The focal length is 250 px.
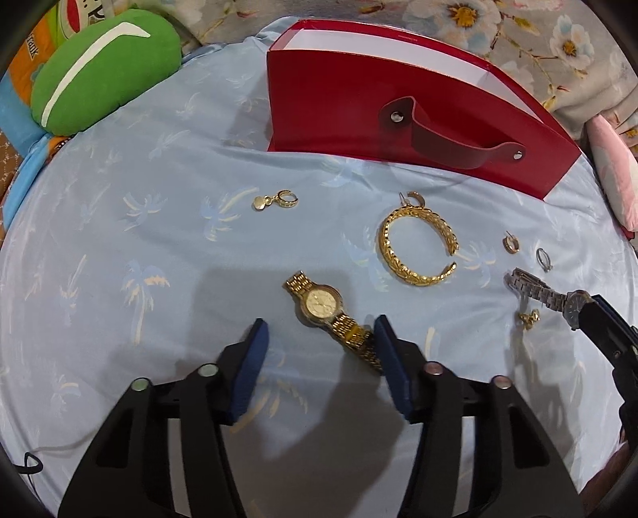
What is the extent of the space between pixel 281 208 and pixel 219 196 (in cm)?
4.9

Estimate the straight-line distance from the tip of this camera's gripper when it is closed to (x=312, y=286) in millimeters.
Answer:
20

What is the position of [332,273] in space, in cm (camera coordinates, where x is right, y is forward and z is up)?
(0.8, 14.3, -0.9)

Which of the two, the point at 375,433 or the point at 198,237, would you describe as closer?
the point at 375,433

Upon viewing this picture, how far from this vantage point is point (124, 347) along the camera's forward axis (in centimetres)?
11.0

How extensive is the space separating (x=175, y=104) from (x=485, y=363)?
42.8cm

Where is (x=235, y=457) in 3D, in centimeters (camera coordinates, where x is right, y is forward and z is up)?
(-4.2, 9.0, -10.2)

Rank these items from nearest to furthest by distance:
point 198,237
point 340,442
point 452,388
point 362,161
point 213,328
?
point 452,388 < point 340,442 < point 213,328 < point 198,237 < point 362,161

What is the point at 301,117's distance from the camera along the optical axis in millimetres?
165

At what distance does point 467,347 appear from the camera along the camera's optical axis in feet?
0.41

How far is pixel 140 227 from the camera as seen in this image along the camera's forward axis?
0.497 feet

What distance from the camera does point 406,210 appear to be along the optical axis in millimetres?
168

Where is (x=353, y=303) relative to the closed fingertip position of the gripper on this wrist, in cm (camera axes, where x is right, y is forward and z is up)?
(2.0, 0.5, 1.0)

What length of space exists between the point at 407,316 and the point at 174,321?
0.14 metres

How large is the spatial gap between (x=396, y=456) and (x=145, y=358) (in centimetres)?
15.1

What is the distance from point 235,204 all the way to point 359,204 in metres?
0.09

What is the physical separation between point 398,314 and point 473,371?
0.207 ft

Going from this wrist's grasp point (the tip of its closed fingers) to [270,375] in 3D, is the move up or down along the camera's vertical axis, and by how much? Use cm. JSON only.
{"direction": "down", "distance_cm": 2.5}

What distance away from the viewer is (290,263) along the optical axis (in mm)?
145

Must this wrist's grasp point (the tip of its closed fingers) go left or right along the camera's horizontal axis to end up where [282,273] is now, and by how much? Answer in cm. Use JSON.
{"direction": "left", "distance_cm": 2.1}

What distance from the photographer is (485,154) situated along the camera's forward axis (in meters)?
0.14

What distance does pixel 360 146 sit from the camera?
7.33 inches

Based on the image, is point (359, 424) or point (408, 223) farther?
point (408, 223)

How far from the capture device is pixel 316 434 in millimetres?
100

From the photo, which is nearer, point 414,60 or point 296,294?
point 296,294

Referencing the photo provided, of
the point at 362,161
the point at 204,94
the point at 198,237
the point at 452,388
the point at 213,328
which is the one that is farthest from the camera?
the point at 204,94

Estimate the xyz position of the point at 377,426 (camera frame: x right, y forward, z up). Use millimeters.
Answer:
(30, 103, -86)
